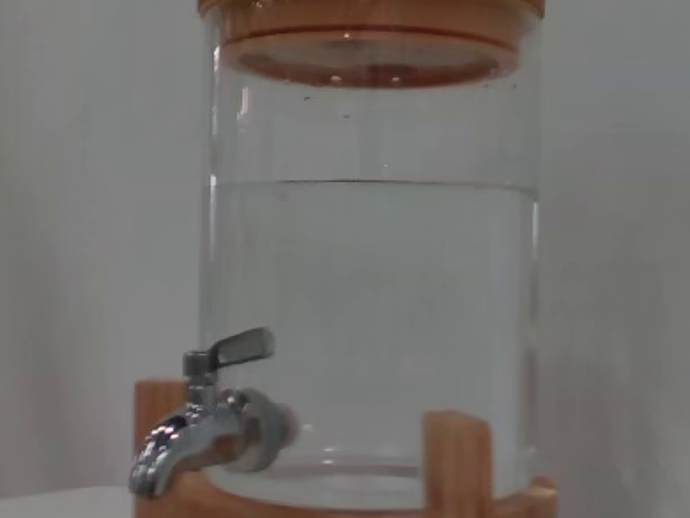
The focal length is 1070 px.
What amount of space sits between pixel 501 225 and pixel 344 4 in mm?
108

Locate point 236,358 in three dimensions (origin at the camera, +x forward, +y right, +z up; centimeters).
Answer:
(39.9, -4.0, -3.7)

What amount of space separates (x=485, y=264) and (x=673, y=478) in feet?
0.625

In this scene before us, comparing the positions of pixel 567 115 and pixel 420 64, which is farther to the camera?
pixel 567 115

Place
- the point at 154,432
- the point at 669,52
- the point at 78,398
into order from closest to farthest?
1. the point at 154,432
2. the point at 669,52
3. the point at 78,398

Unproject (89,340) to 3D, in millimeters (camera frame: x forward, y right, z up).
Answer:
(1015, -239, -76)

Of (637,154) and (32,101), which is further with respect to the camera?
(32,101)

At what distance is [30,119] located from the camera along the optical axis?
3.582 ft

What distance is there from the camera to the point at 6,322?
115.1cm

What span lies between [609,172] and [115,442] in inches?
23.08

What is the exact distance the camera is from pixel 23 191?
111.1cm

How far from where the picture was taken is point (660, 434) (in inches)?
21.47

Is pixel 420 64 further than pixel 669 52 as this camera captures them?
No

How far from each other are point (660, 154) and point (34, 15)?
2.423 ft

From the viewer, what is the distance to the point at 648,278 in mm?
547

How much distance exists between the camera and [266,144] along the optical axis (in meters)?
0.437

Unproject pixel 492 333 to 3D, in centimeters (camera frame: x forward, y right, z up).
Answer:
(43.0, 6.0, -3.0)

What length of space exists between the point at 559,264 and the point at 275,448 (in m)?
0.229

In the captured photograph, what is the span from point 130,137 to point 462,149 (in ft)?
1.893

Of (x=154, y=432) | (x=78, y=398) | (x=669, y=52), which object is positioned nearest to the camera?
(x=154, y=432)

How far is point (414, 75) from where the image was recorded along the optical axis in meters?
0.423

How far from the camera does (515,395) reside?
44.0 cm

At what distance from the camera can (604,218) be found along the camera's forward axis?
0.564 m
